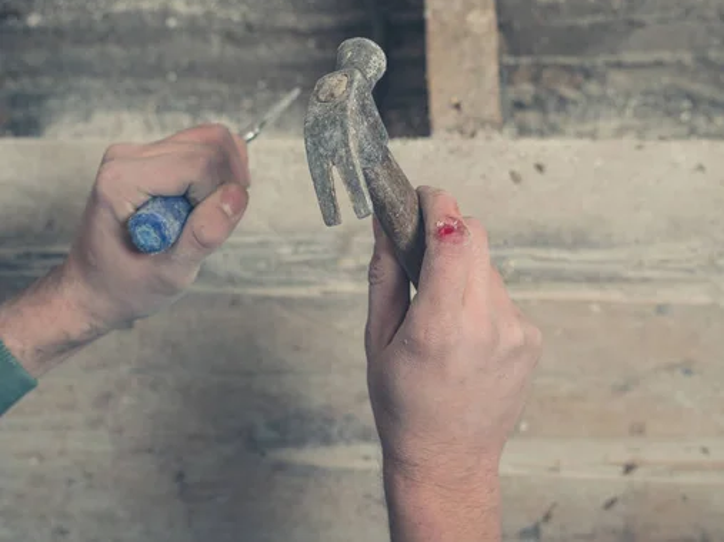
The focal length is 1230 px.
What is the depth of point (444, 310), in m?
0.696
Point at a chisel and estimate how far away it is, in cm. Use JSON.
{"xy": [177, 210], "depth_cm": 79.5}
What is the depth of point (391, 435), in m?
0.743
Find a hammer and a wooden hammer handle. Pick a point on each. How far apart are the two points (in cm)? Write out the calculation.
Hammer: pixel (362, 153), depth ≈ 68.6 cm
Wooden hammer handle: pixel (399, 213), depth ≈ 71.8 cm
Gap across the image ≈ 3.9 cm
Depth gap = 71.8 - 68.6 = 3.2 cm
Total distance = sqrt(gap across the image^2 + depth gap^2) = sqrt(3.9^2 + 3.2^2) = 5.0 cm
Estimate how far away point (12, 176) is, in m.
0.988
